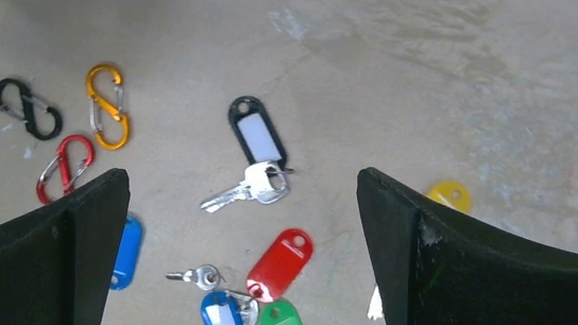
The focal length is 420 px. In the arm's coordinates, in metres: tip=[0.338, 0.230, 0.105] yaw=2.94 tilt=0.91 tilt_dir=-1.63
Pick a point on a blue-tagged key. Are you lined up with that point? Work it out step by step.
Blue-tagged key: at (130, 243)
Spot straight below the gripper: (271, 161)
Offset right in the picture ~ -0.086 m
Offset up in the picture ~ -0.050 m
Picture right, in the arm's axes = (cos(yaw), sin(yaw)) = (cos(2.94), sin(2.94)) = (-0.980, 0.200)
Picture up, in the arm's axes = (-sin(yaw), cos(yaw)) = (-0.200, -0.980)
Move = offset right * picture right + offset up * picture up = -0.086 * (-0.980, 0.200) + (-0.050) * (-0.200, -0.980) = (0.094, 0.032) m
Goal = tip + move = (0.338, 0.230) + (0.094, 0.032) = (0.432, 0.262) m
Length of the move = sqrt(0.094**2 + 0.032**2) = 0.099 m
Lined up (within 0.02 m)? 0.099 >= 0.02, so no
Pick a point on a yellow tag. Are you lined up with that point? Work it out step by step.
Yellow tag: at (452, 194)
Spot straight below the gripper: (271, 161)
Offset right in the picture ~ 0.097 m
Offset up in the picture ~ -0.018 m
Picture right, in the arm's axes = (cos(yaw), sin(yaw)) = (cos(2.94), sin(2.94)) = (-0.980, 0.200)
Picture up, in the arm's axes = (-sin(yaw), cos(yaw)) = (-0.200, -0.980)
Move = offset right * picture right + offset up * picture up = 0.097 * (-0.980, 0.200) + (-0.018) * (-0.200, -0.980) = (-0.091, 0.037) m
Goal = tip + move = (0.338, 0.230) + (-0.091, 0.037) = (0.247, 0.267) m
Length of the move = sqrt((-0.091)**2 + 0.037**2) = 0.098 m
Lined up (within 0.02 m)? 0.098 >= 0.02, so no
